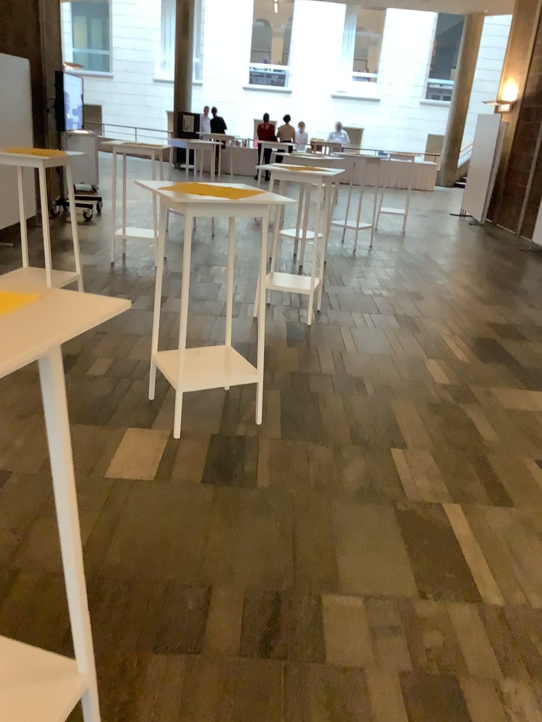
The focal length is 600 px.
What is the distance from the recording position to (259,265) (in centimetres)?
304

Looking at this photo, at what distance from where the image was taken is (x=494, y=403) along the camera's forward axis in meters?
3.74

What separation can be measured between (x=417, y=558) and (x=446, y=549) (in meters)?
0.14

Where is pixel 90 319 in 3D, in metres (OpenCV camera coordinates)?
(-0.32, -0.07, 1.05)

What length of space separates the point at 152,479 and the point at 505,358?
2.96m

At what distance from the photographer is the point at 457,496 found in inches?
108

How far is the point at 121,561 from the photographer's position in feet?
7.14

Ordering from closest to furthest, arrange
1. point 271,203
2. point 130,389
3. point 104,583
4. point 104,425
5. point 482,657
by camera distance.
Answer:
1. point 482,657
2. point 104,583
3. point 271,203
4. point 104,425
5. point 130,389

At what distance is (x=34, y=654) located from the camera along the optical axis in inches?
56.9

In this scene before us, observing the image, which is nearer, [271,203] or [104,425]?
[271,203]

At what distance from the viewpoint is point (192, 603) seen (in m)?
2.02

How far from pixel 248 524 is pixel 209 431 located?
0.78 metres

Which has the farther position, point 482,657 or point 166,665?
point 482,657

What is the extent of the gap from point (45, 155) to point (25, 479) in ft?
8.06

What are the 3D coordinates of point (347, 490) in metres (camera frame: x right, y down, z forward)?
(0.34, 0.60, 2.71)

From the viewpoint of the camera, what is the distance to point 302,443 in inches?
121

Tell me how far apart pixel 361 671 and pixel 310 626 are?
222mm

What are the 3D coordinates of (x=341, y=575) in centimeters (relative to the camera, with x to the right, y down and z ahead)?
(25, 80, 221)

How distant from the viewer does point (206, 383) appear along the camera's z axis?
292 centimetres

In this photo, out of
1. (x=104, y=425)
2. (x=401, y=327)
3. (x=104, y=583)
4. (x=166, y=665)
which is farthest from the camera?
(x=401, y=327)

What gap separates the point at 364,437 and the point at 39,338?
2.46 metres

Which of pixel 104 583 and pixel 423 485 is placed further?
pixel 423 485

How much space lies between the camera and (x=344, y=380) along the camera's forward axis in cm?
388
